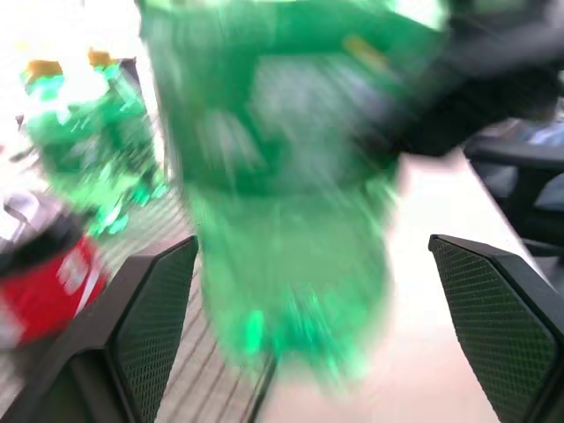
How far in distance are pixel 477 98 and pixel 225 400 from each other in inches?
7.32

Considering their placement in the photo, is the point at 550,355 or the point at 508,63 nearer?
the point at 550,355

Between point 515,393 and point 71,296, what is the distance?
0.583ft

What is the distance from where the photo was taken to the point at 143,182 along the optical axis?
0.369 m

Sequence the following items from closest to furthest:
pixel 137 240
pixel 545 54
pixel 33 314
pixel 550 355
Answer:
pixel 550 355
pixel 545 54
pixel 33 314
pixel 137 240

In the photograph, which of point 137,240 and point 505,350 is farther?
point 137,240

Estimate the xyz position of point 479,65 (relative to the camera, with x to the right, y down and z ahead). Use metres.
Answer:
(0.063, -0.047, 0.110)

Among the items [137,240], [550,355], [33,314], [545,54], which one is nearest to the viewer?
[550,355]

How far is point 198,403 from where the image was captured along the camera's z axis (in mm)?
189

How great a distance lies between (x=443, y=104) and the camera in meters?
0.118

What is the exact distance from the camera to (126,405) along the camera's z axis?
6.1 centimetres

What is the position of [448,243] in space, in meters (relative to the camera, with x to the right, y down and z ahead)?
(0.046, 0.008, 0.095)

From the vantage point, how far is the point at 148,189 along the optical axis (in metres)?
0.376

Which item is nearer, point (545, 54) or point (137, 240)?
point (545, 54)

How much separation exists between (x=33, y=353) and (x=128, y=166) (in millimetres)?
201

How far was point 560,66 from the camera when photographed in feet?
0.316

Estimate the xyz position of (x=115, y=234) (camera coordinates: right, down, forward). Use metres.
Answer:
(-0.159, 0.020, 0.330)

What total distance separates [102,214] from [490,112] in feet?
1.035

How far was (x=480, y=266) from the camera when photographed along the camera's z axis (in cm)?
7.8

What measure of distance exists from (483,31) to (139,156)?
318 millimetres

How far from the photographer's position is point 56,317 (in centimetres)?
16.6

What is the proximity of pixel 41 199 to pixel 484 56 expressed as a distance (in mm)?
186

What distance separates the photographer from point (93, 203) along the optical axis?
0.312m
